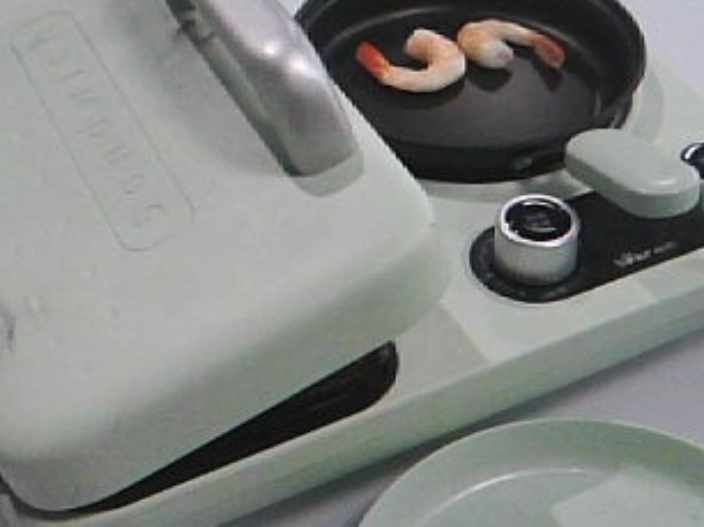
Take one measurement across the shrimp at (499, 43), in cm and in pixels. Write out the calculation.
True span ~ 5.0 cm
Edges: (458, 43), (560, 43)
Apparent span = 560 - 458 = 102 px
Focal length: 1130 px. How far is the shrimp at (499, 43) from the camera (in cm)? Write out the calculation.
Distance = focal length * true span / apparent span = 1130 * 5.0 / 102 = 55.4 cm
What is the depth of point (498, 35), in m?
0.556
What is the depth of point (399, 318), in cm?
37.1
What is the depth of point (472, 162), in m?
0.477
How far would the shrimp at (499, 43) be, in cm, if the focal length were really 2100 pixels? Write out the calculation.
Distance = focal length * true span / apparent span = 2100 * 5.0 / 102 = 102.9 cm
